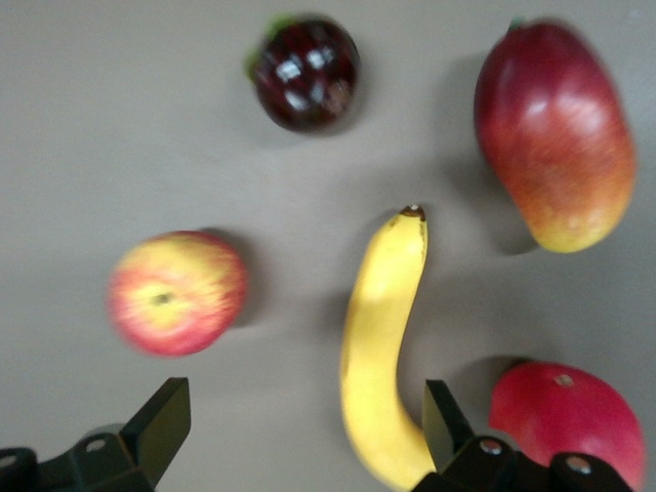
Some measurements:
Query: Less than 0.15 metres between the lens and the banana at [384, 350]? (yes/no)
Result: no
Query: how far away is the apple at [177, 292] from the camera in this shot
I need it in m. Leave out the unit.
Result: 0.213
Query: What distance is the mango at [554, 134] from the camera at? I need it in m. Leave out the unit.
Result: 0.189
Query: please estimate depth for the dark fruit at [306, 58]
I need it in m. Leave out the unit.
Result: 0.204
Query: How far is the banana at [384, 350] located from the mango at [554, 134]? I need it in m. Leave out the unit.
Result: 0.144
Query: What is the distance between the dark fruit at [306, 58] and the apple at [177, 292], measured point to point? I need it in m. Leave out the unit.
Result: 0.140
